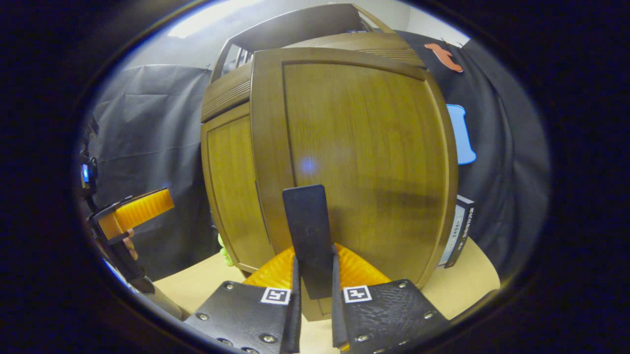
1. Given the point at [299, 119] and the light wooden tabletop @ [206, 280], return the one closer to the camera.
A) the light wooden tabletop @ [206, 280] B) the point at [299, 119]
B
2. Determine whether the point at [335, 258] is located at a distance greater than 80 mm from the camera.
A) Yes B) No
A
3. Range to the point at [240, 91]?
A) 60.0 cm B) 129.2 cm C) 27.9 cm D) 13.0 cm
C
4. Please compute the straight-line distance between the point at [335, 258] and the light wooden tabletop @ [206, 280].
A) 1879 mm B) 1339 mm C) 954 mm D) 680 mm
D
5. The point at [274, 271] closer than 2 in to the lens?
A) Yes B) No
B
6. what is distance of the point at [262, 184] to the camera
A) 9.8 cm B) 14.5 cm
B
